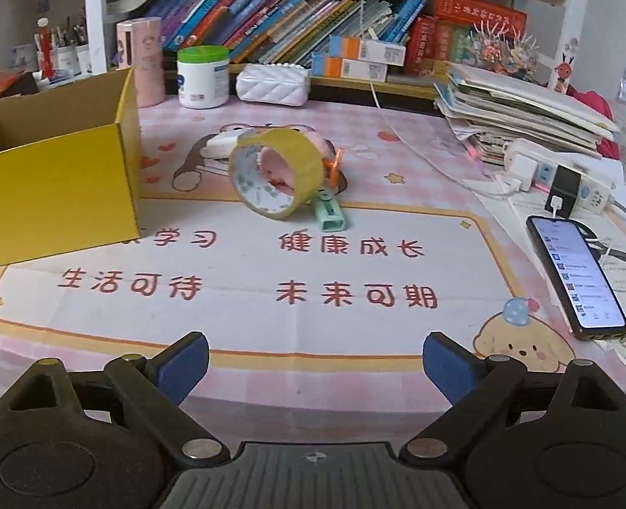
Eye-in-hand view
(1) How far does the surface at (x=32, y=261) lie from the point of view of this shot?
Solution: 30.2 centimetres.
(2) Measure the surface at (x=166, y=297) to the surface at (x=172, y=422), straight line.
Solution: 24.8 centimetres.
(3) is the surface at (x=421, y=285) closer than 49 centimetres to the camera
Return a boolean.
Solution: True
